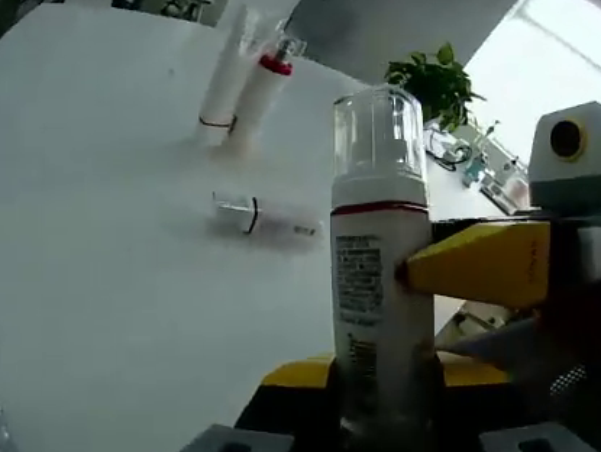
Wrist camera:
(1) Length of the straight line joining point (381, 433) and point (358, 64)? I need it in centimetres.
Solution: 313.8 centimetres
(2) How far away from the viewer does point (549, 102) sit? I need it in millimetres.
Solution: 1662 millimetres
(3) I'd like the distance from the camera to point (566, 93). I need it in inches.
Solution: 60.7 inches
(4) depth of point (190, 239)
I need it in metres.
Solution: 0.255 metres
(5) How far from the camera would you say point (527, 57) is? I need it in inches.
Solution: 67.0 inches
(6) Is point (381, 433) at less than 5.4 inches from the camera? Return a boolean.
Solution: true
